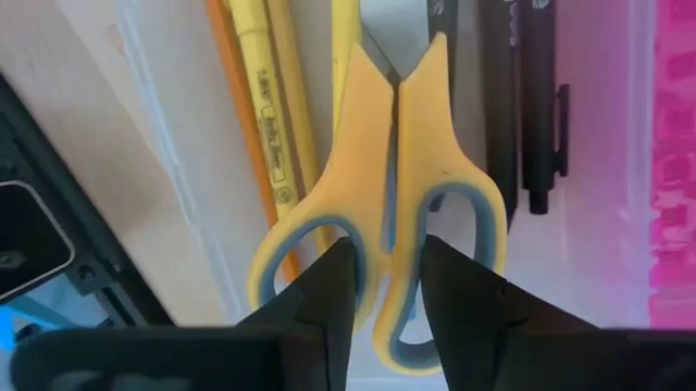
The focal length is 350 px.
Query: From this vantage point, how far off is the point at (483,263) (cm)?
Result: Its depth is about 10.3 centimetres.
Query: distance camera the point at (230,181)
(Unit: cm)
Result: Close to 15.3 centimetres.
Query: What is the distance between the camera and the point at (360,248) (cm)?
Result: About 9.8 centimetres from the camera.
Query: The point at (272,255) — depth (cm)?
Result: Depth: 9.8 centimetres.
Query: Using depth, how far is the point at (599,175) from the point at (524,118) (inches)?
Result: I'd say 1.6 inches.
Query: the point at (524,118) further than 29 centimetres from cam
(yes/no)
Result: No
